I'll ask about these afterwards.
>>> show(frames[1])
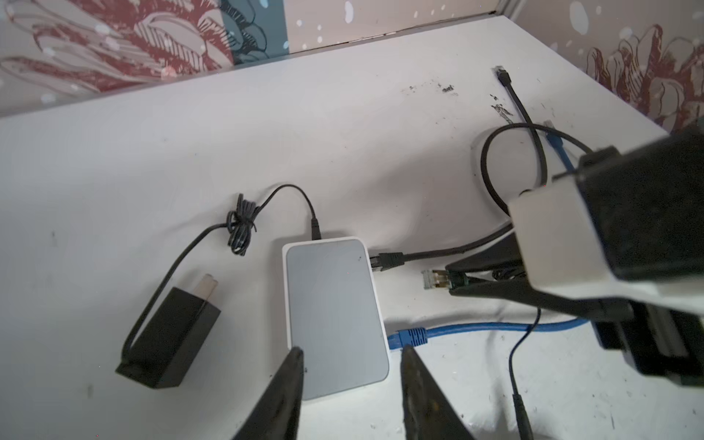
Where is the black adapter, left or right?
left

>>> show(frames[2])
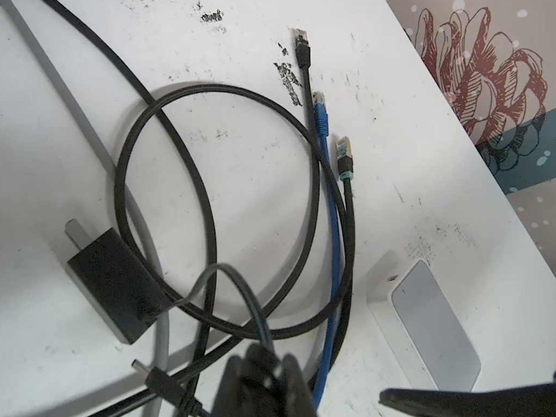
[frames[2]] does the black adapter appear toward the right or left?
left

